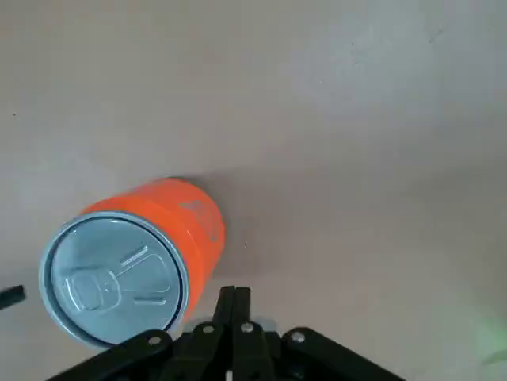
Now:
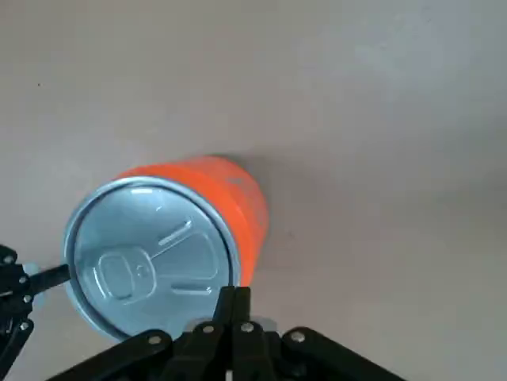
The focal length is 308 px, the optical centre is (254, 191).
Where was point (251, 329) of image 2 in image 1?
on the gripper
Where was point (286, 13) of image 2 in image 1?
[234, 52]
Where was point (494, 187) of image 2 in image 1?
[414, 199]
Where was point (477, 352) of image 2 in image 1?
[404, 335]
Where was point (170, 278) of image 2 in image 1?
[132, 292]
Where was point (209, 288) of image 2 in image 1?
[164, 299]
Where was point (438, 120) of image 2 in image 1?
[366, 143]
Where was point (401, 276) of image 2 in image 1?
[341, 276]
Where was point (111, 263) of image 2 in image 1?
[82, 281]
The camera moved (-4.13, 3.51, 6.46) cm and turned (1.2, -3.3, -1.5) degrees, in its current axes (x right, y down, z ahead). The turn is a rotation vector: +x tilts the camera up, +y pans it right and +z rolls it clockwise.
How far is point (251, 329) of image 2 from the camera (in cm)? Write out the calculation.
In image 1: it moves with the camera, so can't triangulate
Depth by eye ≈ 10.7 cm
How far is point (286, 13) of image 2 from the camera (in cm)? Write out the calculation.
In image 1: (234, 52)
Lens distortion: small
Corrected for the turn = (234, 52) rotated by (-1.2, 3.3, 1.5) degrees = (255, 60)
Shift in y = 60 - 13 = 47 px
Pixels from centre = 60 - 191 = -131 px
Depth = (focal length · move down - pixels from centre · move ahead) / shift = (308 · 3.51 - (-131) · 6.46) / 47 = (1081.08 - (-846.26)) / 47 = 1927.34 / 47 = 41.0 cm
